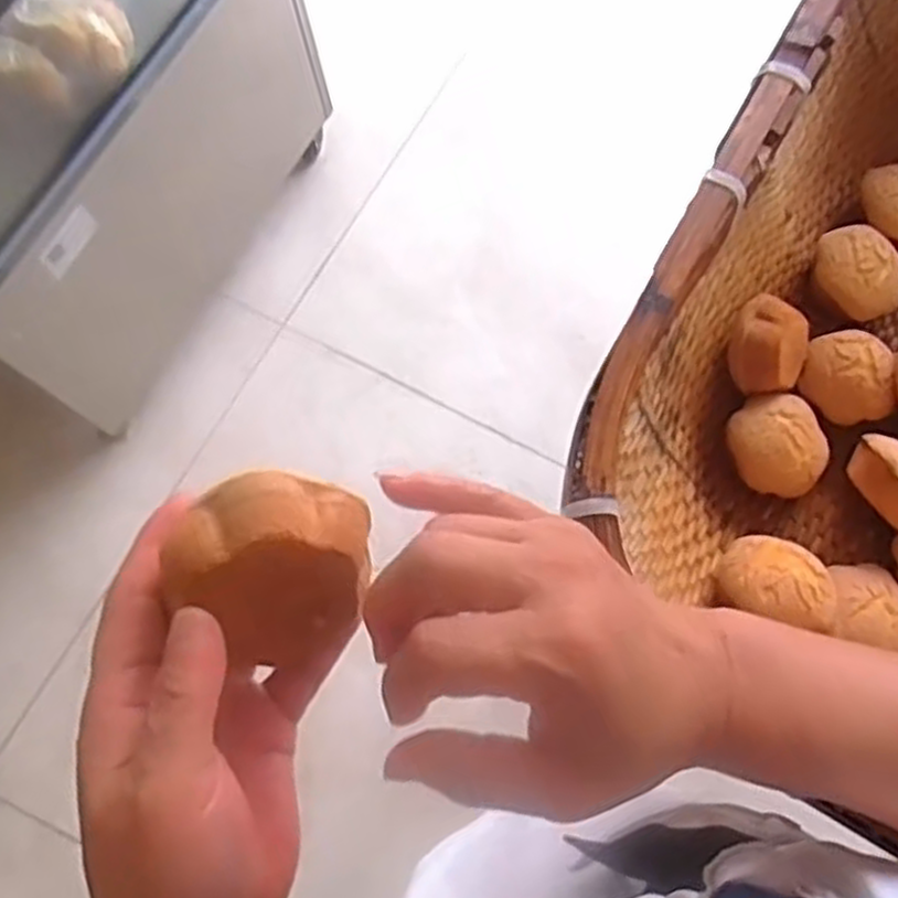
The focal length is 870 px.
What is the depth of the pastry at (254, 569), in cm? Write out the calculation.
Edges: (160, 569), (371, 569)
Actual span ~ 7.2 cm
Span in the image = 371 - 160 = 211 px
Distance from the camera = focal length * actual span / span in the image = 870 * 7.2 / 211 = 29.7 cm
